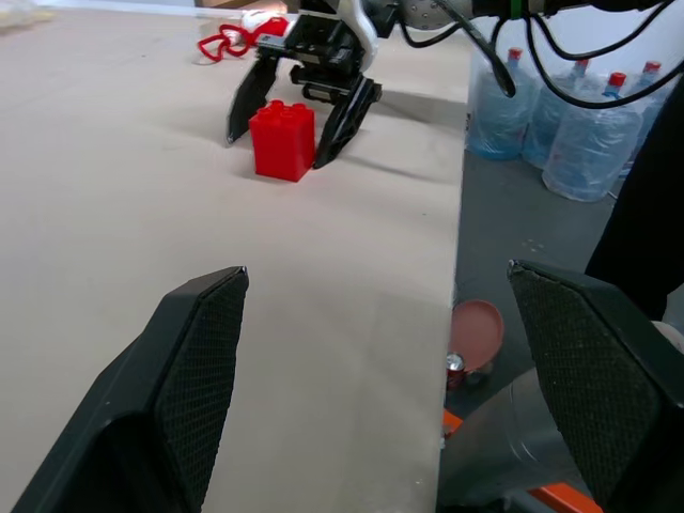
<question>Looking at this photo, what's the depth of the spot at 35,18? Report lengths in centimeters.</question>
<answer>Around 61.5 cm</answer>
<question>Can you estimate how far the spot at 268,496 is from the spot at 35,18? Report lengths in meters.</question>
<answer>Around 0.786 m</answer>
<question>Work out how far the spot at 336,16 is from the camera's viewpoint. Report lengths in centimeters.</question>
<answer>Around 28.9 cm</answer>
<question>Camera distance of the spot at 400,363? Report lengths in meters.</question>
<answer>Around 0.163 m</answer>
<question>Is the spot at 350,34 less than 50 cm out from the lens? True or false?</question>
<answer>True</answer>
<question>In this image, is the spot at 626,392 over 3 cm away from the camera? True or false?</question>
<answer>True</answer>
